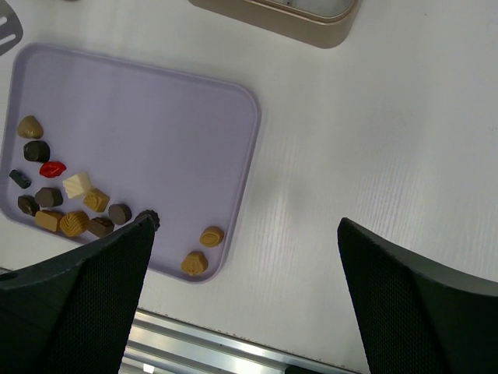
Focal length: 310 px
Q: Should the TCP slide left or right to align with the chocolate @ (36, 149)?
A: Left.
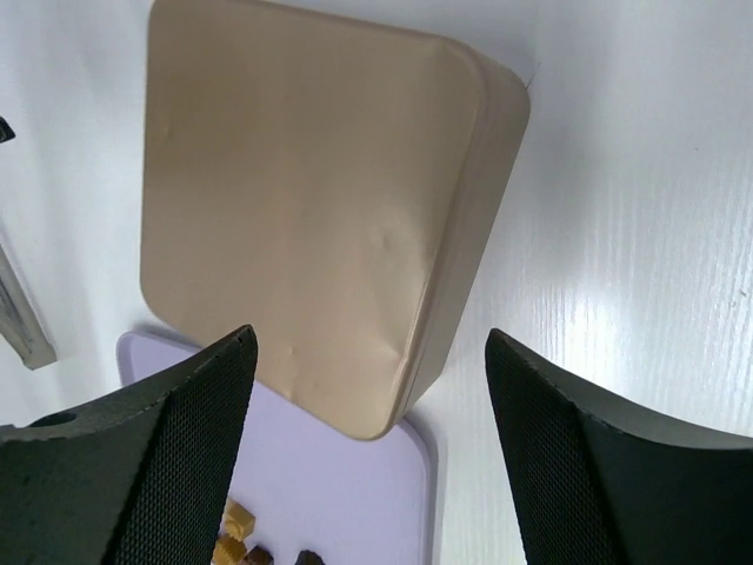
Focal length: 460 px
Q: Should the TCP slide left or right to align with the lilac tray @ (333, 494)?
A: Left.
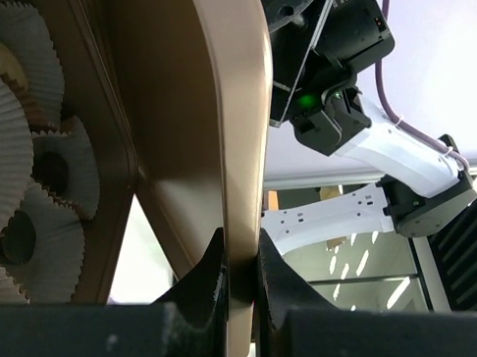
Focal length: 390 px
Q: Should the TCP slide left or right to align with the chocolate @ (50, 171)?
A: Left.
